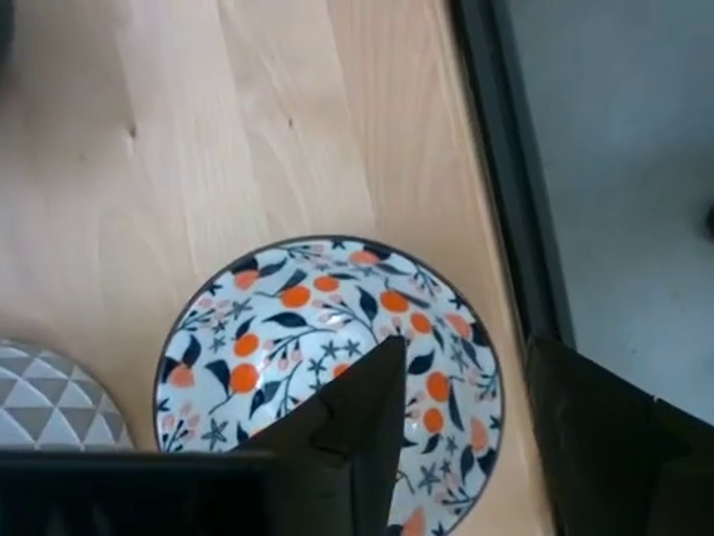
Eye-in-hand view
Can the camera see the black frame rail right now? (yes/no)
Yes
